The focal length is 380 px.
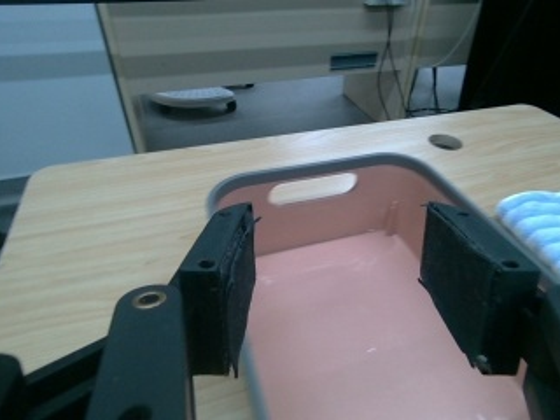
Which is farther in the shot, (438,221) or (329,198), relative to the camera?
(329,198)

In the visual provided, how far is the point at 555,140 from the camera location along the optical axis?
21.68 inches

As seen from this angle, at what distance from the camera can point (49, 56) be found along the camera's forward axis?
1.176 metres

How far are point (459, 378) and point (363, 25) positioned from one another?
4.758ft

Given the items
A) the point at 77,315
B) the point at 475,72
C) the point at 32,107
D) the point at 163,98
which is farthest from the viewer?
the point at 163,98

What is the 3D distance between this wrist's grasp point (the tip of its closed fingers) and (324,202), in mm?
238

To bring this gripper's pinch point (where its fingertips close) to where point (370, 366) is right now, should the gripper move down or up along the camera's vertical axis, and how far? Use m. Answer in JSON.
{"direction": "down", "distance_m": 0.106}

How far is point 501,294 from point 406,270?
0.944 feet

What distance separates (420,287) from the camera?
1.073 feet

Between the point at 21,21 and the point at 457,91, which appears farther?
the point at 457,91

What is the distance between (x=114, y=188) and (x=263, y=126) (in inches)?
56.20

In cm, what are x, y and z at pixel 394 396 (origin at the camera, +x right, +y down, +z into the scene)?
(7.8, 12.7, 25.4)

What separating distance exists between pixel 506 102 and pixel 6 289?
5.330ft

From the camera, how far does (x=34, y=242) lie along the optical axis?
37.9 cm

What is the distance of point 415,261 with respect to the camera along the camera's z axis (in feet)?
1.151

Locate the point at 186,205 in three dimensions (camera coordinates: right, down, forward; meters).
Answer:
(-0.103, -0.005, 0.425)

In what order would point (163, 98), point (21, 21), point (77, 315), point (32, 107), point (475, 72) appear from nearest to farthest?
point (77, 315) < point (21, 21) < point (32, 107) < point (475, 72) < point (163, 98)

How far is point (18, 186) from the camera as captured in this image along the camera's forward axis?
136.2 cm

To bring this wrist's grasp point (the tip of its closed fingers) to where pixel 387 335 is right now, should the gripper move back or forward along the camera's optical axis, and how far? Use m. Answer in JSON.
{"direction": "forward", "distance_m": 0.179}

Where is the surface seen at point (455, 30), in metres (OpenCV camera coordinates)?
(0.730, -0.745, 1.530)

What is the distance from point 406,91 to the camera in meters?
1.665

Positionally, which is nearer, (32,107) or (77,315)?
(77,315)

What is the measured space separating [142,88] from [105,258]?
3.766 ft

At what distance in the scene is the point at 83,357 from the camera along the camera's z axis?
64mm

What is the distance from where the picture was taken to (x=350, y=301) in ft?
1.042

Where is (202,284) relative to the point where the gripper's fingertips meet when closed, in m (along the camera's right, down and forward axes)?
(-0.030, 0.006, -0.041)

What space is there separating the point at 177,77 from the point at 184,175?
1.035 meters
